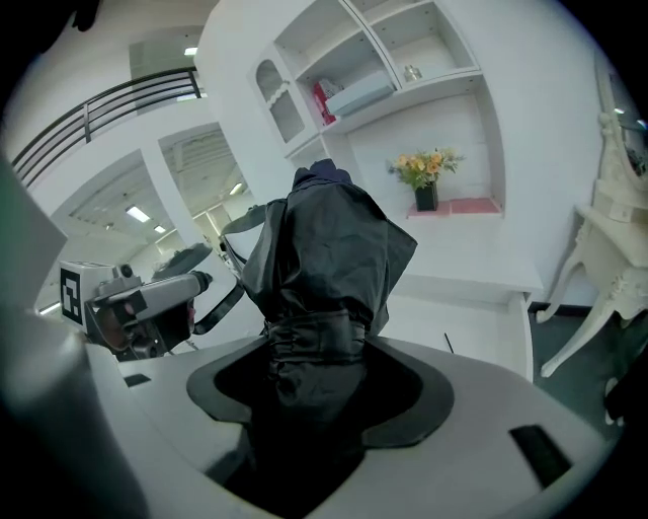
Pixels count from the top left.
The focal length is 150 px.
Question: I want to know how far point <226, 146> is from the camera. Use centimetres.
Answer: 208.9 cm

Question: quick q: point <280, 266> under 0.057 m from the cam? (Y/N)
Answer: N

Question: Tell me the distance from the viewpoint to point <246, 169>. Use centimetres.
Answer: 151.1 cm

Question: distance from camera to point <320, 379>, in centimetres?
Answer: 7.0 cm

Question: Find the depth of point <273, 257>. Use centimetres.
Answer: 8.6 cm

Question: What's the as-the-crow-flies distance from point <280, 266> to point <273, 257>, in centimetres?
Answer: 0.7 cm

